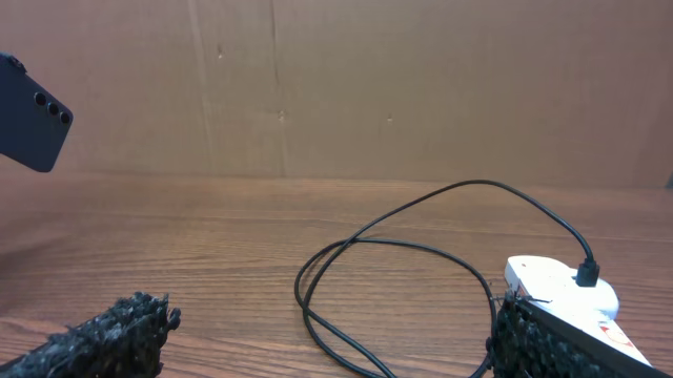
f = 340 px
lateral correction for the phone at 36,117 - Left.
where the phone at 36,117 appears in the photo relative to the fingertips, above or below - Above.
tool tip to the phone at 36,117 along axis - 25.4 cm.
